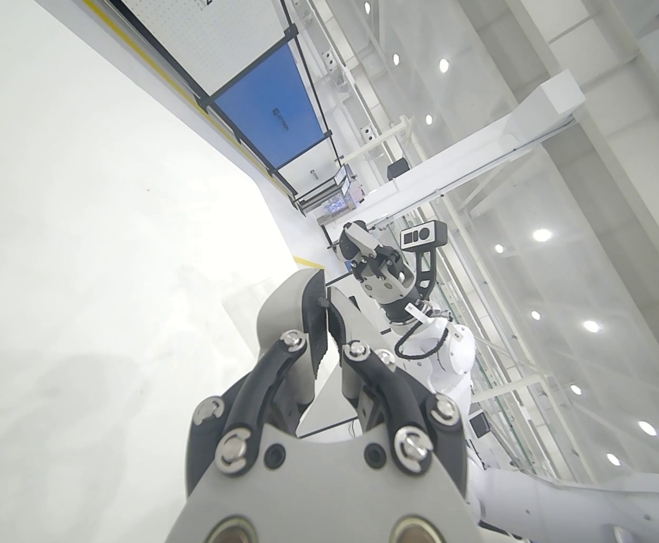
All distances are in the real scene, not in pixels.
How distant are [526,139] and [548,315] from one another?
2.903m

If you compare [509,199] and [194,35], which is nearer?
[194,35]

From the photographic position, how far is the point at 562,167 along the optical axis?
2997mm

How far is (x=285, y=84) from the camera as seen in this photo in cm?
217.9

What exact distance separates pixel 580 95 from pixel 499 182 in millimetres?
1621

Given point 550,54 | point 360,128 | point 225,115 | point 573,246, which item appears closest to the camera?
point 225,115

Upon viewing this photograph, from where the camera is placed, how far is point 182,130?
1.435 ft

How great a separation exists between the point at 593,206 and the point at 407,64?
12.624 ft

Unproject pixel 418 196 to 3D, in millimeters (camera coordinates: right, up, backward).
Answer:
(1303, 1096, -3586)

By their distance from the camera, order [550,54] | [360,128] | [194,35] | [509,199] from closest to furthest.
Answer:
[194,35]
[550,54]
[509,199]
[360,128]

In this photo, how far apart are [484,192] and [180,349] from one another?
5.158m

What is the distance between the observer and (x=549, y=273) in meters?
3.684

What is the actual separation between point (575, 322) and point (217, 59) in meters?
5.371

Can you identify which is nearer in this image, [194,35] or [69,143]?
[69,143]

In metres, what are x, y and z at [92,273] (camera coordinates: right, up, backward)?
(-0.192, -0.002, -0.187)

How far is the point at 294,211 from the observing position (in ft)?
11.397

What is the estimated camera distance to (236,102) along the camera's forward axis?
2.127m

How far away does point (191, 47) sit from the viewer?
1.650 metres

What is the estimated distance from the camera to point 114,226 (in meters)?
0.226

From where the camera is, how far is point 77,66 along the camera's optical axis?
27.3cm

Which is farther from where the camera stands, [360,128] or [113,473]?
[360,128]

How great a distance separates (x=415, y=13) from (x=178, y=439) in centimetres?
586.5

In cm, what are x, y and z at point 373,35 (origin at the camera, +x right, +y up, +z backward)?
(87.7, 477.9, -511.1)
